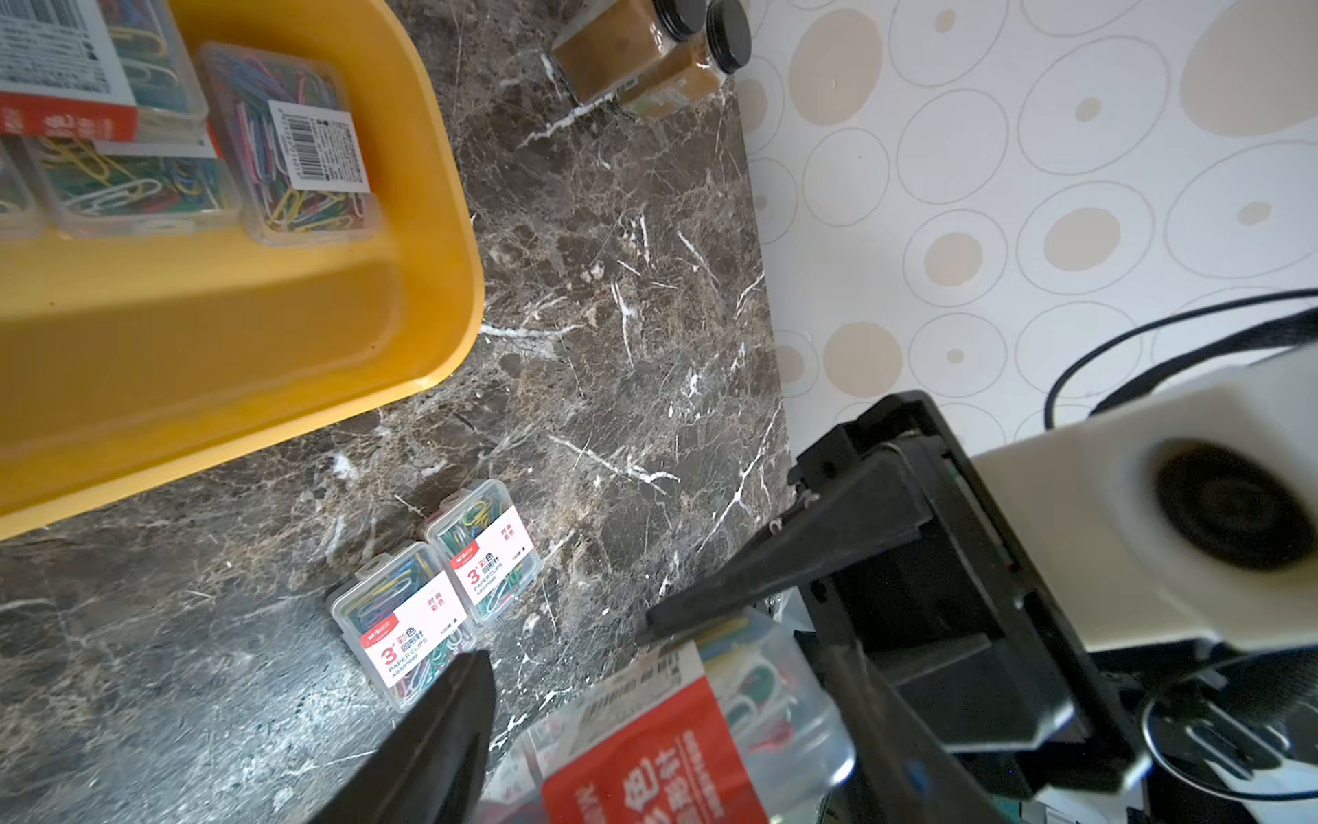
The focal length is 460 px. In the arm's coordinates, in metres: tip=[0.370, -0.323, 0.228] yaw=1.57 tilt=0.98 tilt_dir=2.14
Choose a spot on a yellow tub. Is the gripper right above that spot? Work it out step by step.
Yellow tub: at (185, 350)
Where the gripper would land: (653, 672)
Error right in the picture ≈ -0.046 m
Error up in the picture ≈ 0.075 m
Picture right, in the arm's axes = (cos(yaw), sin(yaw)) = (cos(1.57), sin(1.57)) = (0.001, 1.000)
Picture up, in the arm's axes = (-sin(yaw), cos(yaw)) = (-1.000, 0.001)
Move = error right × picture right + error up × picture up = -0.046 × (0.001, 1.000) + 0.075 × (-1.000, 0.001) = (-0.075, -0.046) m
New position = tip + move = (0.370, -0.323) + (-0.075, -0.046) = (0.295, -0.369) m
Length of the move = √((-0.075)² + (-0.046)²) = 0.088 m
Lined up (within 0.02 m)? 0.088 ≥ 0.02, so no
